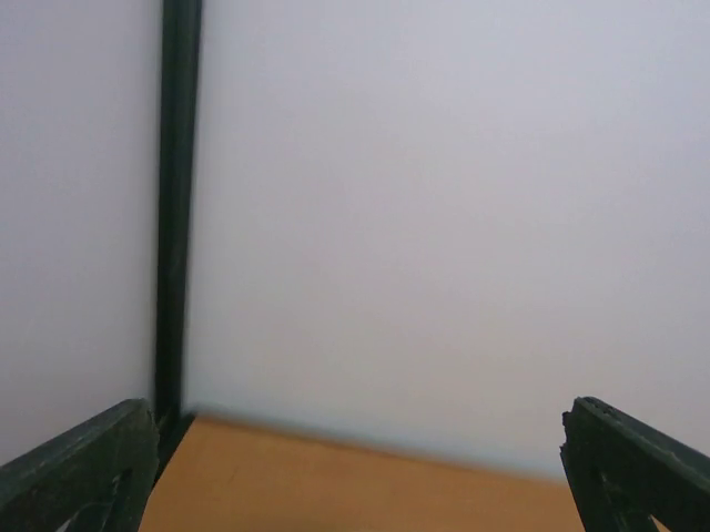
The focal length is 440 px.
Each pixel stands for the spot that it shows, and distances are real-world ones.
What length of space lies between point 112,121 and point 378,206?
0.854 ft

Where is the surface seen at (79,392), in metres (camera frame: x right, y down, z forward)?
(-0.249, 0.115, 0.394)

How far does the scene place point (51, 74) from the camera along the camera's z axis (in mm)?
294

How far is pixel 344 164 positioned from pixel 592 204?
263mm

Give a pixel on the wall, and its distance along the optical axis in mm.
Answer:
(444, 222), 466 mm

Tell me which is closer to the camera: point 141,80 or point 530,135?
point 141,80

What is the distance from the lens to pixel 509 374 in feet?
1.695

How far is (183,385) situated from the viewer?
0.551m

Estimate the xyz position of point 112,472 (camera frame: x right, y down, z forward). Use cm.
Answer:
(-4.4, 3.8, 7.9)

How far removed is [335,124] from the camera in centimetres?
44.1

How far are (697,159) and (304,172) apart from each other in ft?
1.305

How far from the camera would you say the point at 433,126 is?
43.6 cm

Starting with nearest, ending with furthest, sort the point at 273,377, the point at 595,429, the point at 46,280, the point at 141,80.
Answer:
the point at 595,429 < the point at 46,280 < the point at 141,80 < the point at 273,377

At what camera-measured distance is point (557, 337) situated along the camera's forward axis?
499 mm

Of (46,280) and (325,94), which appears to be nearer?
(46,280)

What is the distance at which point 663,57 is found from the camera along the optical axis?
1.320 feet

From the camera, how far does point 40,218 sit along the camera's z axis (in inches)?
12.14

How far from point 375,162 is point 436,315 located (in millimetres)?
186
